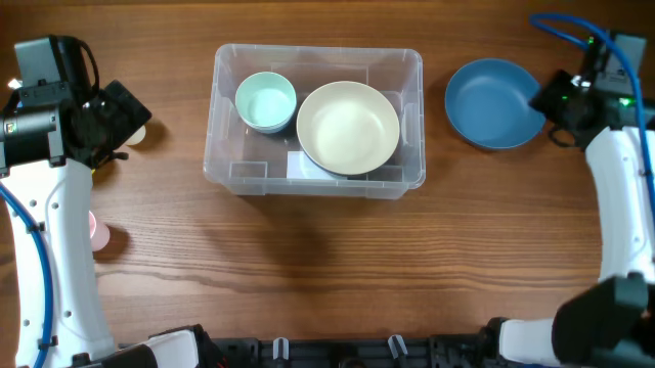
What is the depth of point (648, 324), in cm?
45.5
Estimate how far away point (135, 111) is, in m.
0.62
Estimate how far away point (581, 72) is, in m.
0.60
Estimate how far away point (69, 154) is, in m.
0.42
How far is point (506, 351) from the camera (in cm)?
65.8
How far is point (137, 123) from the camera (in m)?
0.60
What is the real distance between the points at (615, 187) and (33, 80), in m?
0.59
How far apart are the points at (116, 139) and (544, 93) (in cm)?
60.6
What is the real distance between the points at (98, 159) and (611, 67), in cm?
64.1
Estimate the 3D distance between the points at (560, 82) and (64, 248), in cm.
66.5
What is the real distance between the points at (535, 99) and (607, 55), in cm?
14.1
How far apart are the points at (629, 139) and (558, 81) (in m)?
0.22
